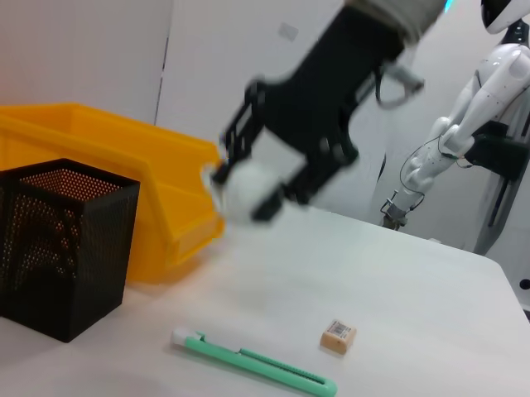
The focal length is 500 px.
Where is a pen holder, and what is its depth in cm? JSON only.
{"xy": [61, 249], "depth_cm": 34.1}
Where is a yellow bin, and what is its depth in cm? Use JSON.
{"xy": [124, 161], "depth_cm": 42.2}
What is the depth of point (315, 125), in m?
0.330
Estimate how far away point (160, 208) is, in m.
0.422
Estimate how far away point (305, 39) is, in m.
0.821
